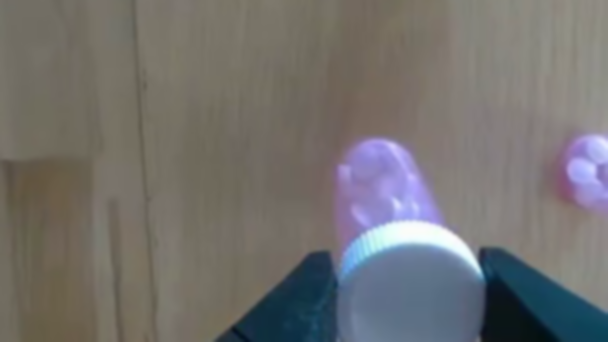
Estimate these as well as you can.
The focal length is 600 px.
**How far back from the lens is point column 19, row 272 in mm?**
About 293 mm.

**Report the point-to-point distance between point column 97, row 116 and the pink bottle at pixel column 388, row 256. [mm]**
About 227 mm.

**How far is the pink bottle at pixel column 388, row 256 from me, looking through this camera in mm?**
About 94 mm.

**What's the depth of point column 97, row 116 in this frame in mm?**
About 290 mm.

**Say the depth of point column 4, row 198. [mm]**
About 287 mm.

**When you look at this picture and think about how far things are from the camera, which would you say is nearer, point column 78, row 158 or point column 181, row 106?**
Point column 181, row 106.

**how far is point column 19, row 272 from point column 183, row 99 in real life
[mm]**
About 188 mm.

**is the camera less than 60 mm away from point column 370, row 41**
No.

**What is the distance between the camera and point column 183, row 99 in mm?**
About 151 mm.

